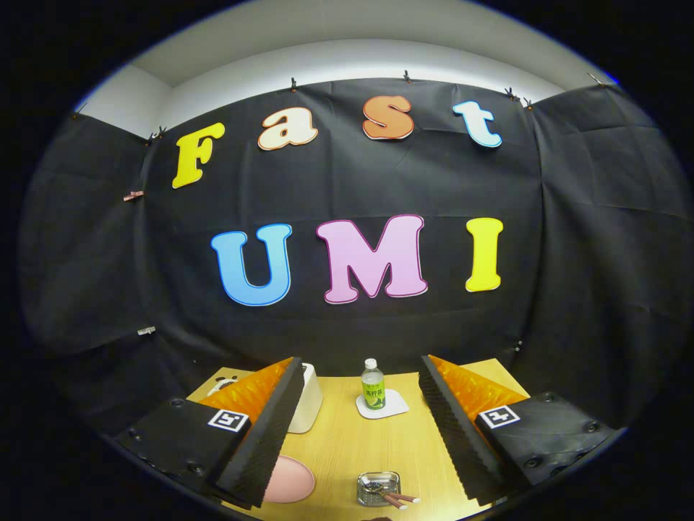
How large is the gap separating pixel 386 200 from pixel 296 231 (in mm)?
320

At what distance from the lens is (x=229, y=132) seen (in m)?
0.780

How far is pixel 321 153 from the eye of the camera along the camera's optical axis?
758 mm

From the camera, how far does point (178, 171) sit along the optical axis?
0.797 metres

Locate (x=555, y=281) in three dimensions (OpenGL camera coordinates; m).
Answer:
(0.830, -0.087, -0.671)

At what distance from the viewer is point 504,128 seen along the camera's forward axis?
0.709m

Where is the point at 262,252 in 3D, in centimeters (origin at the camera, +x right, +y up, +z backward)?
(-29.3, 3.5, -78.7)

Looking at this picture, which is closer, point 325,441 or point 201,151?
point 325,441

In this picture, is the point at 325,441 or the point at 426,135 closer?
the point at 325,441

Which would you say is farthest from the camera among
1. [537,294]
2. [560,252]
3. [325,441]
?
[537,294]

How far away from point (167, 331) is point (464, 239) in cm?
132.9

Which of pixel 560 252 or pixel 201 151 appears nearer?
pixel 560 252

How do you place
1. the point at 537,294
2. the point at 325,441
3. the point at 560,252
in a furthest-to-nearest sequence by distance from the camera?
1. the point at 537,294
2. the point at 560,252
3. the point at 325,441

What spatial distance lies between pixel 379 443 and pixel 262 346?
59.7 centimetres

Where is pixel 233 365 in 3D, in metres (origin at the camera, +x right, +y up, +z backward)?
(-0.518, -0.526, -0.870)

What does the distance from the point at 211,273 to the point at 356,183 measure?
0.657 meters

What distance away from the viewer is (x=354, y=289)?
769 mm

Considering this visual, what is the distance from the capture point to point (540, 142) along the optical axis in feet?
2.199

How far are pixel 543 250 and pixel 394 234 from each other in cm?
64.9

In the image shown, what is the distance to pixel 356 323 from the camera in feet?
2.566

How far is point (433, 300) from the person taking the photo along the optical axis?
0.762 m

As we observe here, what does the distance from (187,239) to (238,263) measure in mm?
279

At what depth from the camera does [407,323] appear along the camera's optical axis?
30.38 inches
